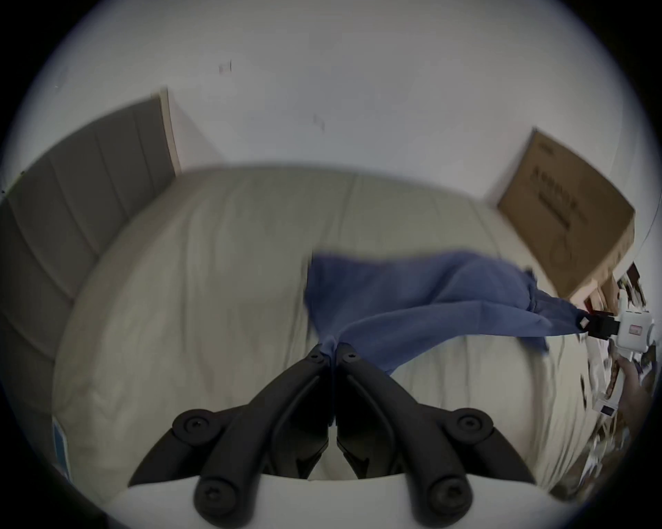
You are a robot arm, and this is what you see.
(1) Camera-to-pixel <367, 144> range?
Solution: 601mm
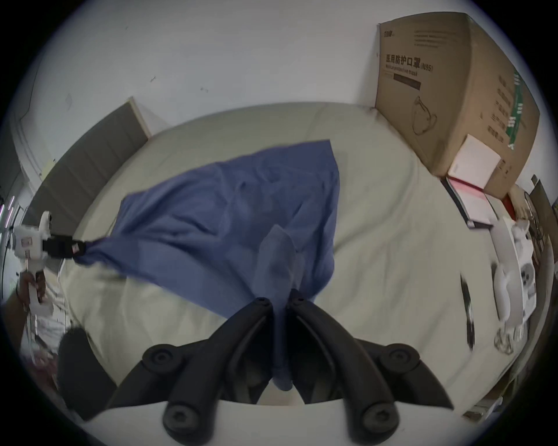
(2) Camera-to-pixel <397, 164> range?
Solution: 328mm
